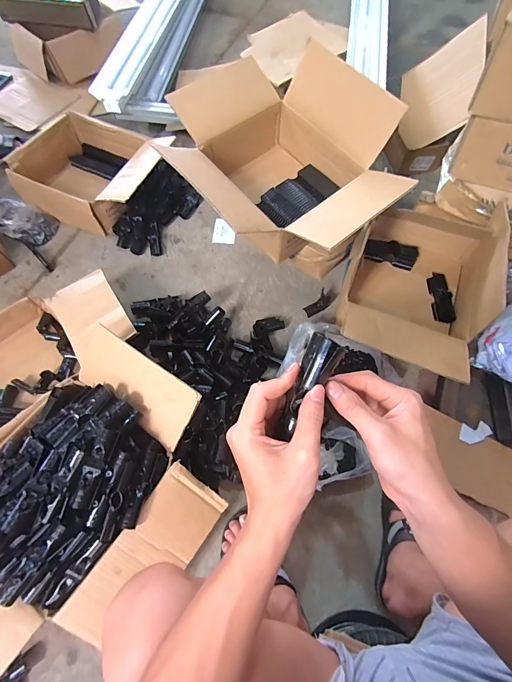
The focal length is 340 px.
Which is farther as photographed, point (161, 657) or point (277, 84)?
point (277, 84)

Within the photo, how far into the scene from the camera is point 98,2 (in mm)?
1271

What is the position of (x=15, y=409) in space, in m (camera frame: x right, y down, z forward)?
(-0.546, 0.156, 0.779)

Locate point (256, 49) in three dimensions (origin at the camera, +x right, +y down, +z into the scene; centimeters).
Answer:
(0.2, -102.7, 120.7)

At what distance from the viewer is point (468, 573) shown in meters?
0.30

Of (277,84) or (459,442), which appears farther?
(277,84)

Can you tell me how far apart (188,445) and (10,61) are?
6.426ft

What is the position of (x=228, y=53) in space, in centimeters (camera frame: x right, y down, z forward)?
(-11.6, -119.7, 142.8)

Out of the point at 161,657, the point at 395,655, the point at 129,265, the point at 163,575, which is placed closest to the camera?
the point at 161,657

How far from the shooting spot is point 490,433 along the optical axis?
764 millimetres

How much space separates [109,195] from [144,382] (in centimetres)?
56.0

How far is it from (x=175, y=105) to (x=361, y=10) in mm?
888

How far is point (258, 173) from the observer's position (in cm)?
94.7

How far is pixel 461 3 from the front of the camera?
151.1cm

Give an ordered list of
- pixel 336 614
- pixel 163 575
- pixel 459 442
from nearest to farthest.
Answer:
pixel 163 575, pixel 336 614, pixel 459 442

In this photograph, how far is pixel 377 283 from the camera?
0.90 meters

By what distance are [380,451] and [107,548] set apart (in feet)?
1.77

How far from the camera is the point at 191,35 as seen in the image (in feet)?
4.70

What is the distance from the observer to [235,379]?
79.4 centimetres

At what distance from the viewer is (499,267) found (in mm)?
682

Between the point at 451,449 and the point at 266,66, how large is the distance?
1332 mm

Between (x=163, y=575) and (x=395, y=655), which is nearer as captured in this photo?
(x=163, y=575)

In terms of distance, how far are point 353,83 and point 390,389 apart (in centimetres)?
73.9
